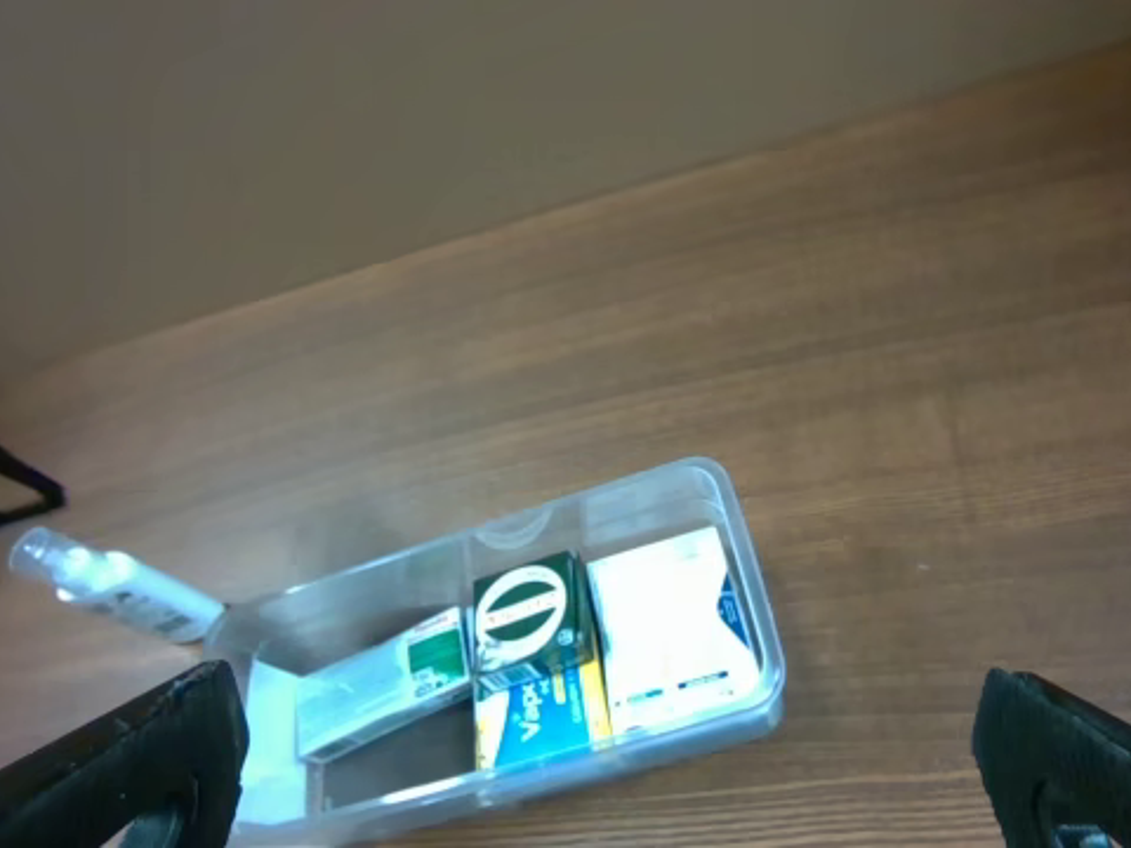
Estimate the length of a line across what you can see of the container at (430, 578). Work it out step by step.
Physical size ≈ 15.4 cm
Edge pixels: (445, 535), (523, 799)
Size in the image = √((523 - 445)² + (799 - 535)²) = 275 px
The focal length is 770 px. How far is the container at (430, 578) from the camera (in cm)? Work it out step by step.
Depth = focal length · physical size / size in the image = 770 · 15.4 / 275 = 43.1 cm
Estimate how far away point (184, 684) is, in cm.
8.3
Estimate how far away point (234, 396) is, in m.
0.715
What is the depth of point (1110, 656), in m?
0.379
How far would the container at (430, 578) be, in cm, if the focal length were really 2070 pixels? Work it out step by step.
Depth = focal length · physical size / size in the image = 2070 · 15.4 / 275 = 115.9 cm
